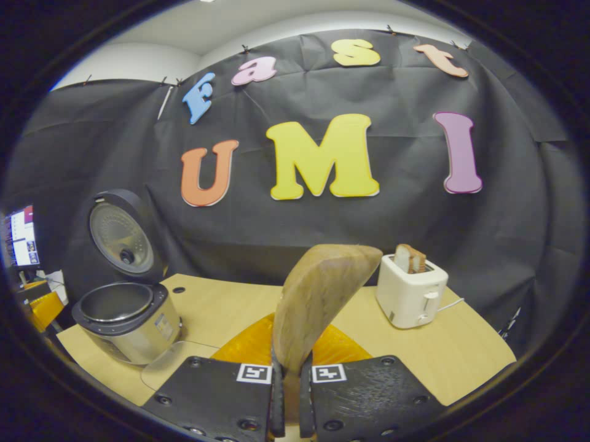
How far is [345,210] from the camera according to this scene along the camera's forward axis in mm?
602

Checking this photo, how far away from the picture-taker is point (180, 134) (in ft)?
2.665

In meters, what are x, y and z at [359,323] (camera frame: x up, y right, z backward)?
(-0.290, 0.169, -0.435)

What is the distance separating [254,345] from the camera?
87 millimetres

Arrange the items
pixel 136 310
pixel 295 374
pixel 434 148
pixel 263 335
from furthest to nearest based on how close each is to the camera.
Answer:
pixel 434 148 > pixel 136 310 > pixel 263 335 > pixel 295 374

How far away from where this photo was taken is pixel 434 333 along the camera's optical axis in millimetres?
323

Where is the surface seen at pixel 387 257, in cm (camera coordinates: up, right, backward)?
(-11.4, 27.0, -53.6)

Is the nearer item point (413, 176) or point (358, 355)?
point (358, 355)

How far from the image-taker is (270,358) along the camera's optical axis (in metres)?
0.076

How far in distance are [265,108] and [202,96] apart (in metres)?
0.428

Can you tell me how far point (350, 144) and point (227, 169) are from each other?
0.463 m

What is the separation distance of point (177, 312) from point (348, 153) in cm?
78.3

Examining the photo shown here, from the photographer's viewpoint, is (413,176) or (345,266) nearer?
(345,266)

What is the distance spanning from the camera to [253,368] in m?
0.061

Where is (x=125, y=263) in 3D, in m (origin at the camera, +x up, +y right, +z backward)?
(-0.102, -0.404, -0.345)

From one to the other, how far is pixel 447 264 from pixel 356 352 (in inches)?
26.43

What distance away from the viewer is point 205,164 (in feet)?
2.530

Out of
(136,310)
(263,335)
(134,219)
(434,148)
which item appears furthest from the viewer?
(434,148)

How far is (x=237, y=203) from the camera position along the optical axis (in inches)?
28.49

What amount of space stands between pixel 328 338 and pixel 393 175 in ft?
1.861

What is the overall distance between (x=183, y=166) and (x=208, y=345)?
0.831m

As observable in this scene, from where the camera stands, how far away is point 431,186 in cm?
50.0

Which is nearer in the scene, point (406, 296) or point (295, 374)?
point (295, 374)
